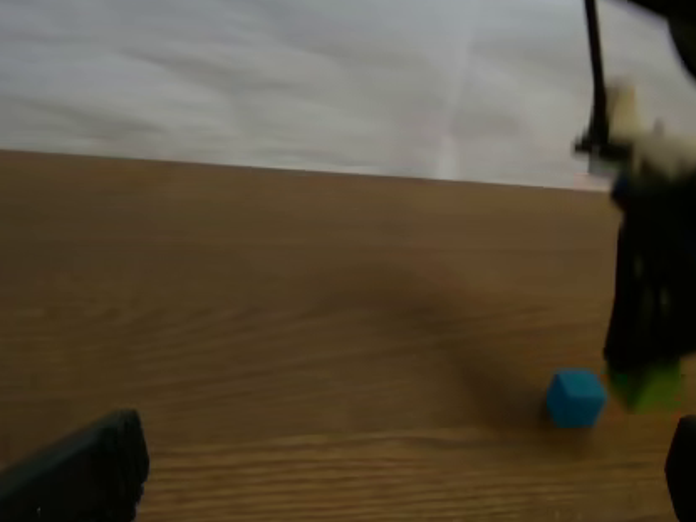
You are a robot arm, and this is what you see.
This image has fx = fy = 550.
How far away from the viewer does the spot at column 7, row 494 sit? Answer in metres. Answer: 0.073 m
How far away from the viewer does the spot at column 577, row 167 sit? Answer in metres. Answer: 0.690 m
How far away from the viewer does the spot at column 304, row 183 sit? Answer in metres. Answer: 0.604 m
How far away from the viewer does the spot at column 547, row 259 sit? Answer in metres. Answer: 0.533 m
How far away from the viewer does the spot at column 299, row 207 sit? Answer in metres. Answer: 0.556 m
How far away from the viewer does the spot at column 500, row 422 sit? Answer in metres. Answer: 0.341 m
